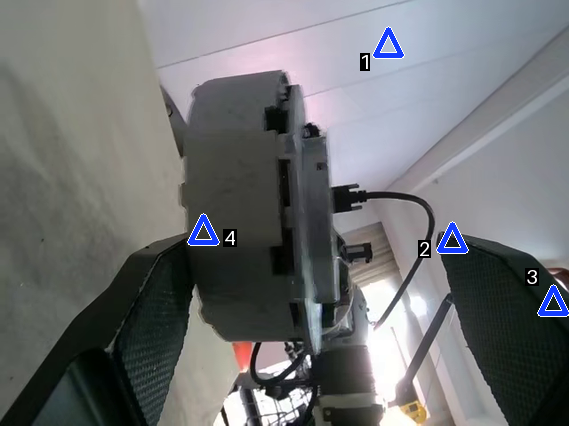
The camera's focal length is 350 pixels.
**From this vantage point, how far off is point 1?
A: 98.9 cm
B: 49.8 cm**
A

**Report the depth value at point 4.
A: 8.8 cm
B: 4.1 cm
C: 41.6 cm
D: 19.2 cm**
A

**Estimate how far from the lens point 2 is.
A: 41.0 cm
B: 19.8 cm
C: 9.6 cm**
C

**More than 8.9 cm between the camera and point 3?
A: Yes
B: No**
B

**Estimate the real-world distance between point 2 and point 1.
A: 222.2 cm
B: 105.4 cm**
B

